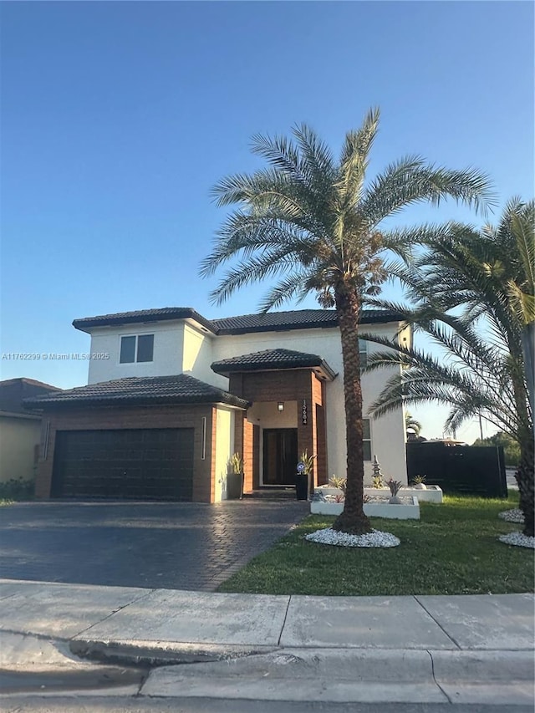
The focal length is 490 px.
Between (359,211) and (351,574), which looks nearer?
(351,574)

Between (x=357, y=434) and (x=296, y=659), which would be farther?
(x=357, y=434)

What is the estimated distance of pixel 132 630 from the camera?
520cm

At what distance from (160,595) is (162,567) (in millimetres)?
1430

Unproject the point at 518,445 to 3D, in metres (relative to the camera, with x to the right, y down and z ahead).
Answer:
(5.38, 1.92, 10.48)

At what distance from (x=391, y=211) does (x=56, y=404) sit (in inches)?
502

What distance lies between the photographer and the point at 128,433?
53.9ft

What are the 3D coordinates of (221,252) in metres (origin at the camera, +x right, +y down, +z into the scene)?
(-1.02, -2.27, 10.71)

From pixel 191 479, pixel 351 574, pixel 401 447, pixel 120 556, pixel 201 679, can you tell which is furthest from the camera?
pixel 401 447

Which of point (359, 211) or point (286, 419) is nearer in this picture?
point (359, 211)

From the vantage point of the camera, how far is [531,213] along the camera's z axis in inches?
397

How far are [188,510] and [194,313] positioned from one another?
8.41 metres

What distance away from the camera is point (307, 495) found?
15836mm

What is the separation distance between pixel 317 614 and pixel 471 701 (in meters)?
1.96

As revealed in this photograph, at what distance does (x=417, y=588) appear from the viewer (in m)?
6.59

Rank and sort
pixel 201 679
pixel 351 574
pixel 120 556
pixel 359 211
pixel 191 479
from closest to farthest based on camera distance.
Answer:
pixel 201 679 → pixel 351 574 → pixel 120 556 → pixel 359 211 → pixel 191 479

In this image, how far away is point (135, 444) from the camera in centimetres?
1627

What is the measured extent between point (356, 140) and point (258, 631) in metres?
8.85

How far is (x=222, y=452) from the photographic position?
16.0 metres

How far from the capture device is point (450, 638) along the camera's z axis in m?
4.91

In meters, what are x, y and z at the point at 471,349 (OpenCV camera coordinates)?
(4.44, -0.15, 10.68)

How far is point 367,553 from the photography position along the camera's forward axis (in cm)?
844

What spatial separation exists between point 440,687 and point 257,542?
556 cm
